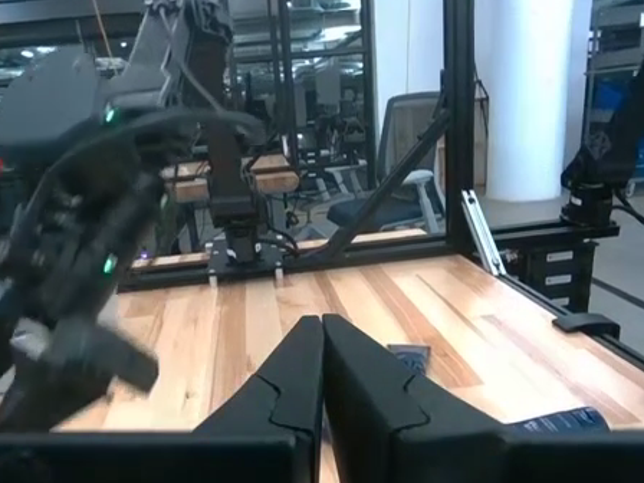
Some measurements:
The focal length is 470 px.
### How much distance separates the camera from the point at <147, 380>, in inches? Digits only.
9.8

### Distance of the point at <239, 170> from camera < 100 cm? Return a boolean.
True

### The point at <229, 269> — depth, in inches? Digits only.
29.8

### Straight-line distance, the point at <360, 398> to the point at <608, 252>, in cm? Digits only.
390.5

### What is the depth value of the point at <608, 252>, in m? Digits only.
3.430

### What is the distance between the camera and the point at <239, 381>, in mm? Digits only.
466

